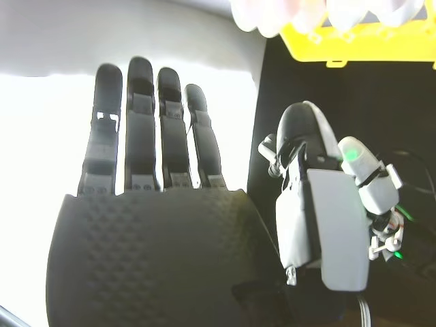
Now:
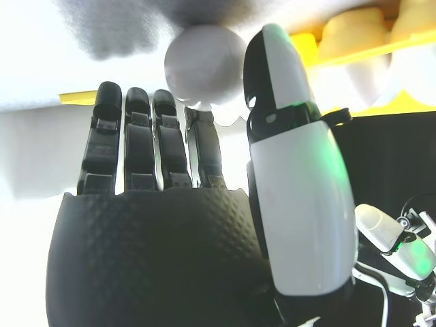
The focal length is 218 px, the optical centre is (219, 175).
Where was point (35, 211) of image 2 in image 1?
[13, 90]
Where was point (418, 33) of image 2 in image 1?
out of view
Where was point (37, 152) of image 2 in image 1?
[24, 22]
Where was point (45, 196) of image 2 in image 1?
[27, 76]
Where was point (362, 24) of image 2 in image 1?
out of view
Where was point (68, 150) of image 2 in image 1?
[60, 30]
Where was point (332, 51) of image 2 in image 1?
out of view
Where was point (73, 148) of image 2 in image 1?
[65, 29]
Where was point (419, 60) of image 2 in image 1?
out of view
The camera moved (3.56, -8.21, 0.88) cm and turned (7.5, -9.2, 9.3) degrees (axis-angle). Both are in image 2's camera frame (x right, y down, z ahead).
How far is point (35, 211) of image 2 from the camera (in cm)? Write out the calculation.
In image 1: (13, 90)
Lens distortion: too large to triangulate
Depth ≈ 29.8 cm
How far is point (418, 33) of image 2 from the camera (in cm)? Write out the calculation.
In image 1: out of view, so can't triangulate
Depth ≈ 9.2 cm
